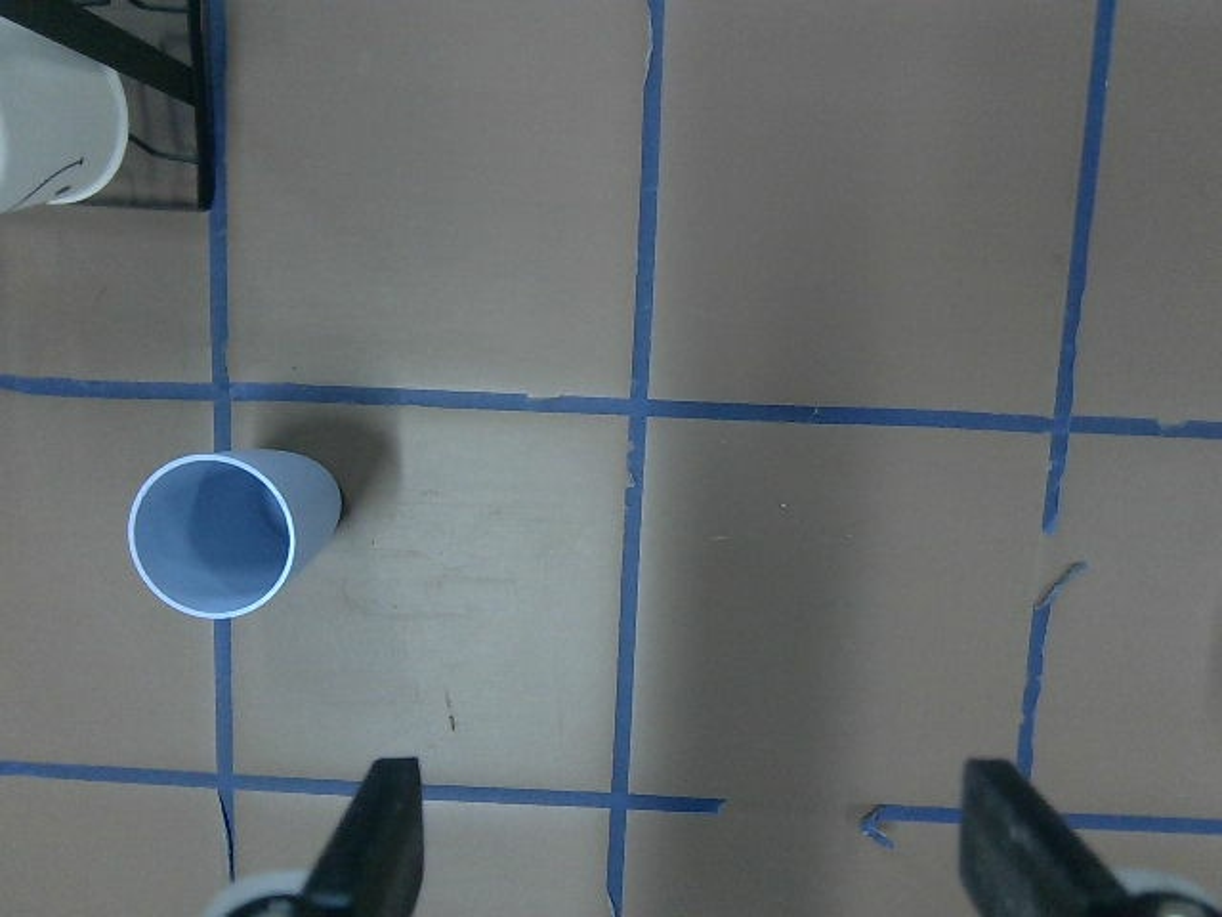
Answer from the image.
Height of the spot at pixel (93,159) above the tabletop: 88 millimetres
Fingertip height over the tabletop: 353 millimetres
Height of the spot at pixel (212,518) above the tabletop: 38 millimetres
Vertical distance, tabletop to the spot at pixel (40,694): 0 millimetres
